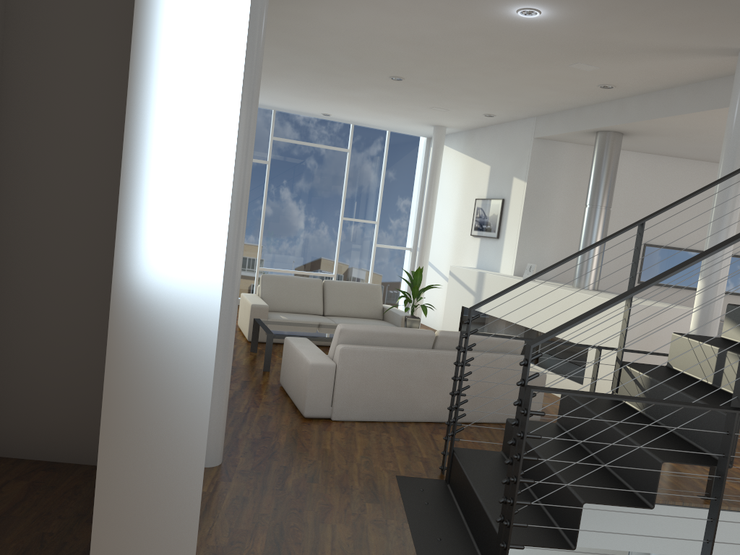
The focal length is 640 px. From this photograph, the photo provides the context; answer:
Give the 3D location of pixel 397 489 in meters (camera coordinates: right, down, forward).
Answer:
(0.12, 0.88, 2.87)

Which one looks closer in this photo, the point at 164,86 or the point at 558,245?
the point at 164,86

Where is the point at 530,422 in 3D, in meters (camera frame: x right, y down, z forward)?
(0.75, 0.60, 3.02)

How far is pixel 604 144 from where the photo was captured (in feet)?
17.9

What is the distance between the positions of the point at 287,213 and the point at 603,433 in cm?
600

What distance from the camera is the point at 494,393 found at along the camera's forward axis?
408cm

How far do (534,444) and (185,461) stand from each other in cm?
210

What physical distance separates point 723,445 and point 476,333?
119cm

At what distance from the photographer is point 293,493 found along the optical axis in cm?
270

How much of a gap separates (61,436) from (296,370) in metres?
1.50

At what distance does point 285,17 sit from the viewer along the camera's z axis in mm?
4094

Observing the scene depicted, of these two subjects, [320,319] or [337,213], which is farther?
[337,213]

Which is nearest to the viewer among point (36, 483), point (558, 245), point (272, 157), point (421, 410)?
point (36, 483)

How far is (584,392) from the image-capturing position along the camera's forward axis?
6.73 feet

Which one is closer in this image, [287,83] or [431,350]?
[431,350]

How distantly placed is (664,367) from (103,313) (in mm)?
2532

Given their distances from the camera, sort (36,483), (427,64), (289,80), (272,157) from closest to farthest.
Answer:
(36,483), (427,64), (289,80), (272,157)

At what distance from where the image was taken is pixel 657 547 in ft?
10.4

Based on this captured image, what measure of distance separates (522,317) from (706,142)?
2.13 metres

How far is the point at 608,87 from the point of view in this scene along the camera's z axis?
15.7 ft

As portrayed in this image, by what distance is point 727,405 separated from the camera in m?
2.34

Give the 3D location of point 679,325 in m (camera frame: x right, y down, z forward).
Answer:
(2.22, 0.22, 4.60)

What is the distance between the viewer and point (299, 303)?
6301 millimetres
